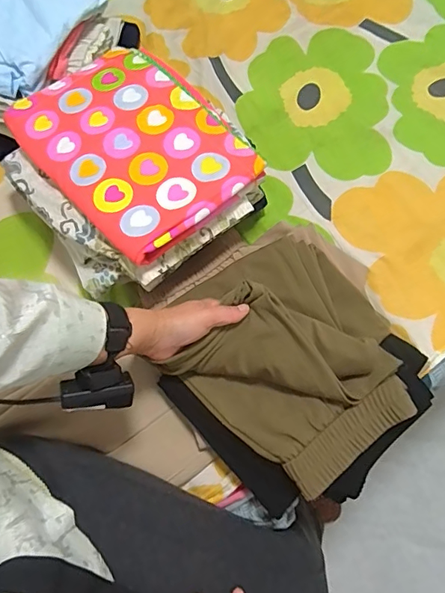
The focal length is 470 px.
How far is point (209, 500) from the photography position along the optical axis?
0.594 m

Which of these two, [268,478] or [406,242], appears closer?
[268,478]

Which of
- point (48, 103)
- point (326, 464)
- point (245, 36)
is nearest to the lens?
point (326, 464)

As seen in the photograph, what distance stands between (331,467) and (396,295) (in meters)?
0.249

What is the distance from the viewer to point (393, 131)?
71.4cm

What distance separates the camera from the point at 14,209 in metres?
0.711

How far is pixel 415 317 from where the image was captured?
2.102 ft

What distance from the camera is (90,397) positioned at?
18.35 inches

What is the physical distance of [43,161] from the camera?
1.944 feet

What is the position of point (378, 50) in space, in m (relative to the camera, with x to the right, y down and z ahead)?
(0.262, -0.416, 0.760)

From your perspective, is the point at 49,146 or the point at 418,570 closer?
the point at 49,146

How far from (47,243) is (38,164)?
5.69 inches

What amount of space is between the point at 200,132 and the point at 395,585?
3.289 feet

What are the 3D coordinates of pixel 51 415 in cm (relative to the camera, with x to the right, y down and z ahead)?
(-21.0, 14.4, 59.3)

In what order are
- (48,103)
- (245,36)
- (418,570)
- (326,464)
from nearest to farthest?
(326,464)
(48,103)
(245,36)
(418,570)

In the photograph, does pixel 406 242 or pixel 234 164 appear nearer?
pixel 234 164

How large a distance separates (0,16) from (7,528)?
0.691 meters

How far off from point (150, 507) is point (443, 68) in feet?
2.553

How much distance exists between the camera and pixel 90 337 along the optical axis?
0.441 m

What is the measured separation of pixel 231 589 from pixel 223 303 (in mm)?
288

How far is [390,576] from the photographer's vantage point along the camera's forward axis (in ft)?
3.396

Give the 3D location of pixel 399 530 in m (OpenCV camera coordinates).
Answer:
(0.377, 0.495, 1.049)

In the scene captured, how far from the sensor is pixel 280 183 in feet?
2.237
